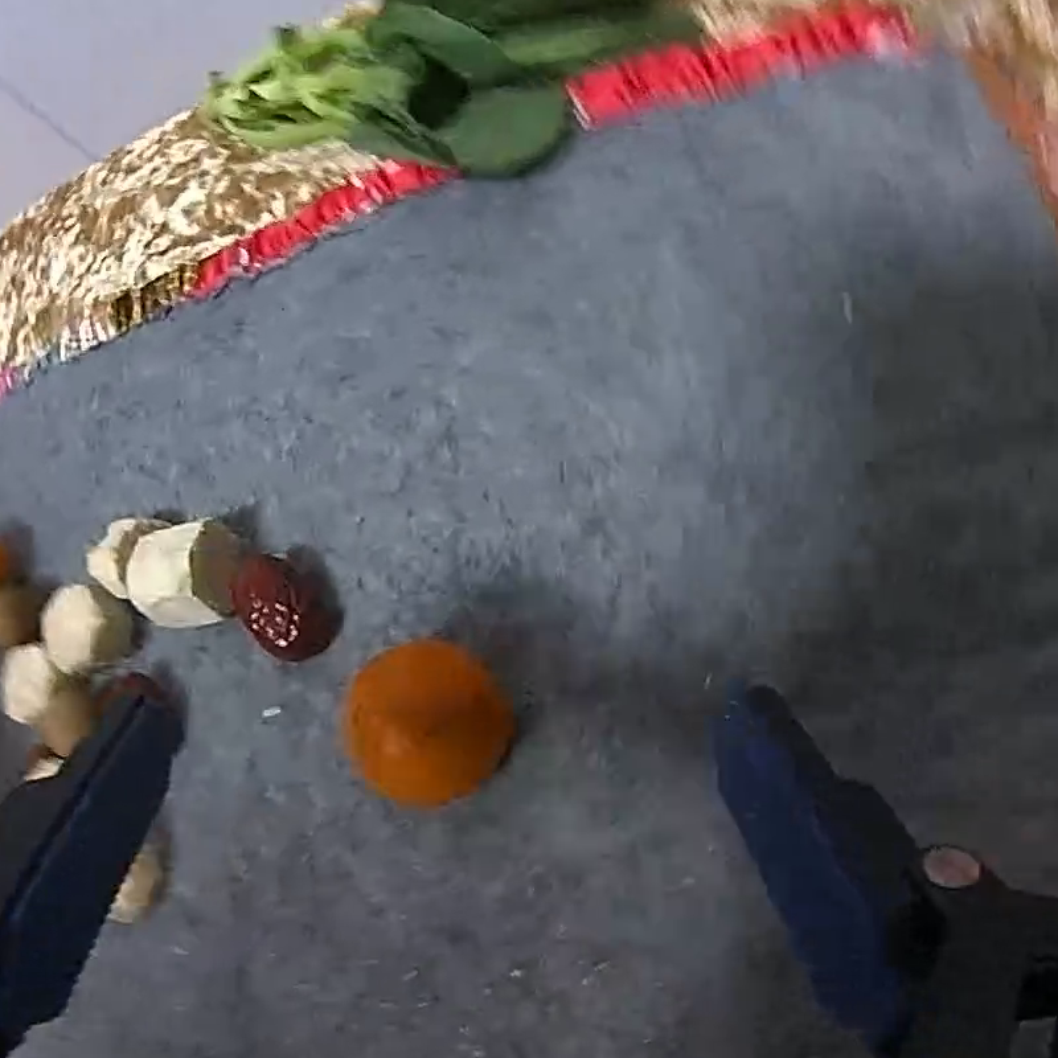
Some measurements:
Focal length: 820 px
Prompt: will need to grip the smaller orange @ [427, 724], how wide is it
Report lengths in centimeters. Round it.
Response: Looks like 3 cm.

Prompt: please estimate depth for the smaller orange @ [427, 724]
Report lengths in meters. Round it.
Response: 0.15 m.

